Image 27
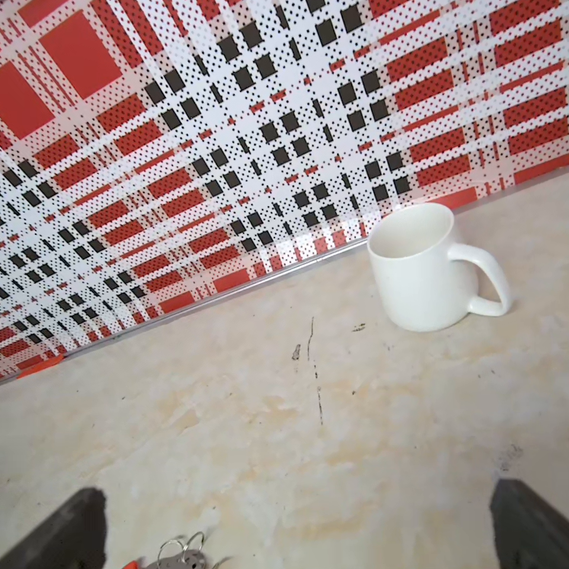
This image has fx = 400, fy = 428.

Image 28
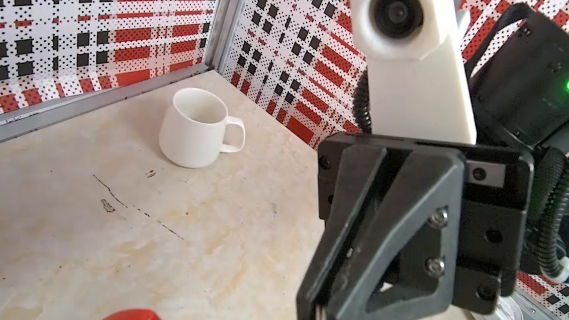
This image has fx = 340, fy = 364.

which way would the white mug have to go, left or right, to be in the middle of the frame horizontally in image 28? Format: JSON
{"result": "right"}
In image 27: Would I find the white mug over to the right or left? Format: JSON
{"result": "right"}
